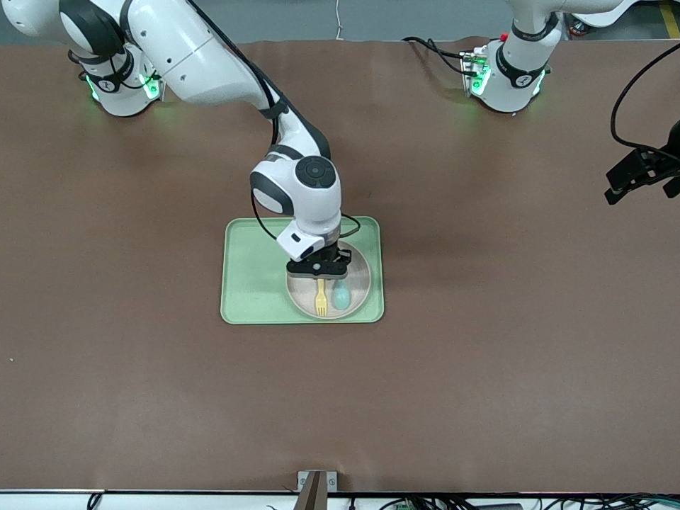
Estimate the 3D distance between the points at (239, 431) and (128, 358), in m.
0.306
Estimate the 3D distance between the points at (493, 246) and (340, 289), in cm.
39.6
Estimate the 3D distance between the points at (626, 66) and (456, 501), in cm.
126.5
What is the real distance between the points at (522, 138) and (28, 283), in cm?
131.7
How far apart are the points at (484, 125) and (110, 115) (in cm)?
103.3
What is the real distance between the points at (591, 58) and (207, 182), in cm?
115.2
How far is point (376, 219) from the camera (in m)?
1.174
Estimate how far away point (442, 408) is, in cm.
101.4
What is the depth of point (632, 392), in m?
1.016
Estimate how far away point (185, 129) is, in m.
1.287
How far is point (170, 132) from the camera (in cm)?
128.6
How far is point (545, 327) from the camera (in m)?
1.075
